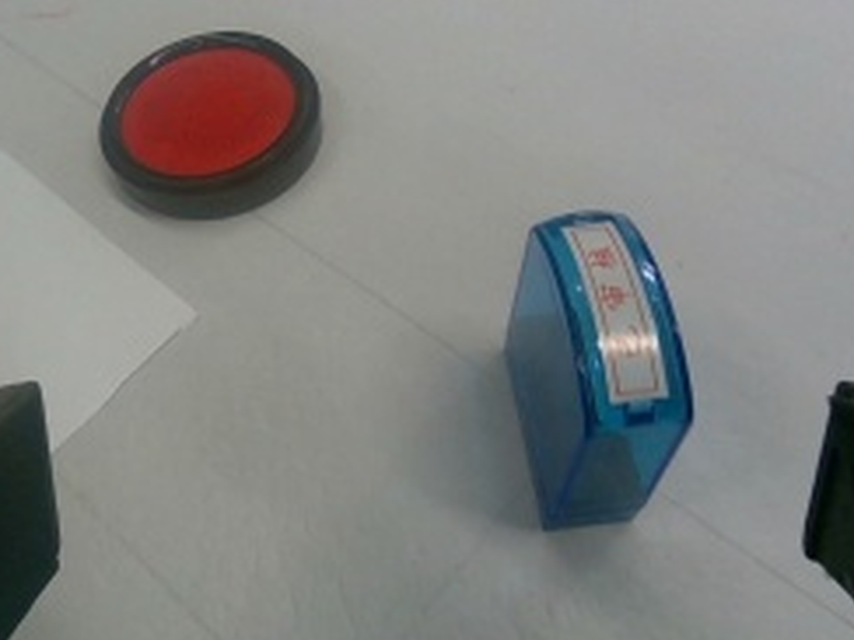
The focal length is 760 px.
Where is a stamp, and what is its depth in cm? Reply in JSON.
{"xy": [596, 365], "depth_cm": 13.2}
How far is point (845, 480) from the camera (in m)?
0.084
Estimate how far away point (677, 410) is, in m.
0.130
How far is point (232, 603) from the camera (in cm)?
17.5
